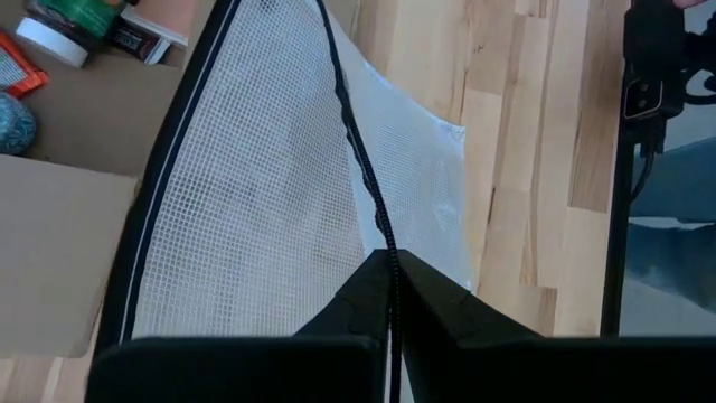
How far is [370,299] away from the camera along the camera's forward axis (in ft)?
0.235

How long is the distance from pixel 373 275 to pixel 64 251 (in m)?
0.271

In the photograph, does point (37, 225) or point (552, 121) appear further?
point (552, 121)

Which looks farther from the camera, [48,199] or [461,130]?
[461,130]

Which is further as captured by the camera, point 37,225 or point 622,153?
point 622,153

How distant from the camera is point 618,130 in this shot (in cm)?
41.0

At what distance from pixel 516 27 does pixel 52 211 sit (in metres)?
0.479

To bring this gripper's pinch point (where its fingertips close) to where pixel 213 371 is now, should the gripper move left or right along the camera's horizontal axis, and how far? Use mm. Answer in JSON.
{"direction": "left", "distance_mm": 24}

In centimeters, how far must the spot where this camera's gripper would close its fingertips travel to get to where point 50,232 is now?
27.1

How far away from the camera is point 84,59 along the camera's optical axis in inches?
14.77

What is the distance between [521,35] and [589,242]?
246mm

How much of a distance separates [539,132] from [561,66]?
8.4cm

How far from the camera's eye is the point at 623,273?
0.394 metres

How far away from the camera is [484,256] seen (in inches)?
15.21

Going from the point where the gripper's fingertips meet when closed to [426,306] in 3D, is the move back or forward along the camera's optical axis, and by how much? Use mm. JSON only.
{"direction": "back", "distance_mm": 39}

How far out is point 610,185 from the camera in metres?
0.403

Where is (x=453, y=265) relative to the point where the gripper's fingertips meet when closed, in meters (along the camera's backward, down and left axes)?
(-0.265, 0.044, -0.086)

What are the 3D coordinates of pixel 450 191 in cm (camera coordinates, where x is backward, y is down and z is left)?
(-38.2, -1.4, -9.4)

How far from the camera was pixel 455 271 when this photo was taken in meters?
0.375

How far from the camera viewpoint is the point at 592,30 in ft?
1.380

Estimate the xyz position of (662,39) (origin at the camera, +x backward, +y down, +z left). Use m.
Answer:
(-0.384, -0.177, -0.324)

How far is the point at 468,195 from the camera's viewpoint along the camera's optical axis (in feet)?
1.286

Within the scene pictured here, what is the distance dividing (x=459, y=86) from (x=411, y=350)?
1.226ft

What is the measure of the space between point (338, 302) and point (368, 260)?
26mm

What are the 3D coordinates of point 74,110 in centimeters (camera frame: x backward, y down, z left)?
(-36.8, -9.7, 29.4)
